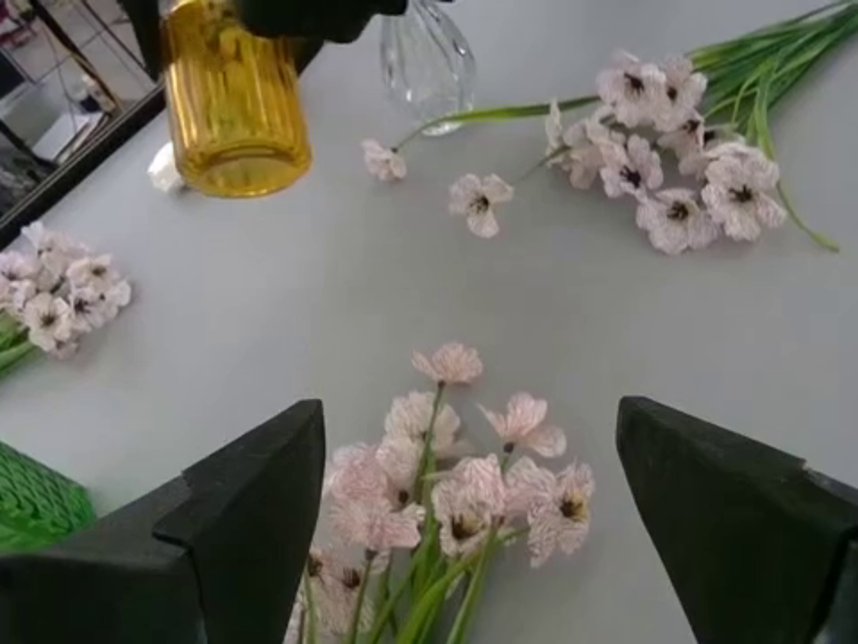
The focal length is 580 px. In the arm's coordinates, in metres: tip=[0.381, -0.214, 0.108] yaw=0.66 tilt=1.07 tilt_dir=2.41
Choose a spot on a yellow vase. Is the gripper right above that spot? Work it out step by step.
Yellow vase: at (240, 142)
Spot straight below the gripper: (551, 593)
Offset right in the picture: about -0.090 m
Offset up in the picture: about 0.155 m
Picture right, in the arm's axes = (cos(yaw), sin(yaw)) = (cos(0.66), sin(0.66)) = (0.790, 0.613)
Picture up, in the arm's axes = (-sin(yaw), cos(yaw)) = (-0.613, 0.790)
Move = offset right * picture right + offset up * picture up = -0.090 * (0.790, 0.613) + 0.155 * (-0.613, 0.790) = (-0.166, 0.067) m
Target = tip + move = (0.381, -0.214) + (-0.166, 0.067) = (0.215, -0.147) m
Length of the move = sqrt((-0.166)^2 + 0.067^2) = 0.179 m
Lined up (within 0.02 m)? 0.179 >= 0.02, so no
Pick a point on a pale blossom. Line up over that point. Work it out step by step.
Pale blossom: at (478, 194)
Spot straight below the gripper: (551, 593)
Offset right in the picture: about -0.006 m
Offset up in the picture: about 0.176 m
Picture right, in the arm's axes = (cos(yaw), sin(yaw)) = (cos(0.66), sin(0.66)) = (0.790, 0.613)
Picture up, in the arm's axes = (-sin(yaw), cos(yaw)) = (-0.613, 0.790)
Move = offset right * picture right + offset up * picture up = -0.006 * (0.790, 0.613) + 0.176 * (-0.613, 0.790) = (-0.113, 0.135) m
Target = tip + move = (0.381, -0.214) + (-0.113, 0.135) = (0.268, -0.079) m
Length of the move = sqrt((-0.113)^2 + 0.135^2) = 0.176 m
Lined up already (within 0.02 m)? 0.176 >= 0.02, so no
